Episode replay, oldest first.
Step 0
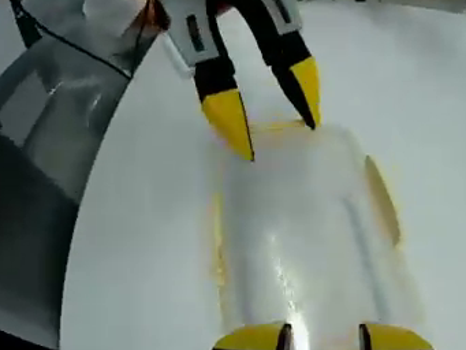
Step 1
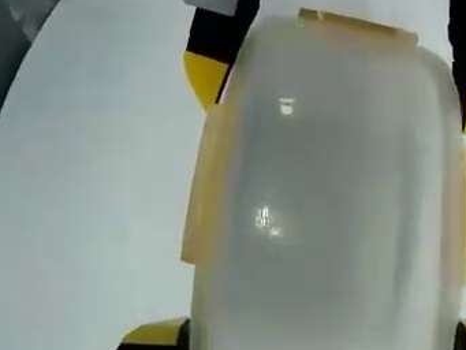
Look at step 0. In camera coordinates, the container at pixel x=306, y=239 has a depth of 239mm.
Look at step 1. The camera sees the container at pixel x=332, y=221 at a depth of 109mm.
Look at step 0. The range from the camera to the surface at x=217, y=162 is 317mm.
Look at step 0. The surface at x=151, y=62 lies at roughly 525mm from the camera.
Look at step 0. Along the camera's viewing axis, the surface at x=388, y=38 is 457mm out.
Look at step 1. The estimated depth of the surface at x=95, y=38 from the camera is 241mm.
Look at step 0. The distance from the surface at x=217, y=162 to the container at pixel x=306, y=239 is 132mm.
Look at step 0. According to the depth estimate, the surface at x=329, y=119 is 328mm from the camera.
